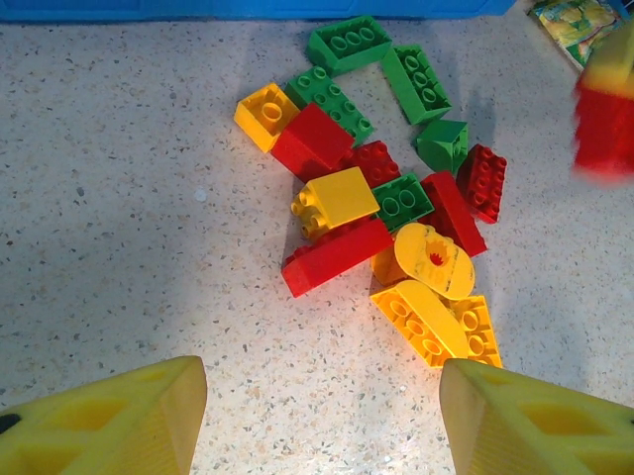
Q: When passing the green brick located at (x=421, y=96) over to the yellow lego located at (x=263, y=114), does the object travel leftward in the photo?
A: yes
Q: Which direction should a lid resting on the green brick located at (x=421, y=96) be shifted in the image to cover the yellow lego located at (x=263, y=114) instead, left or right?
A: left
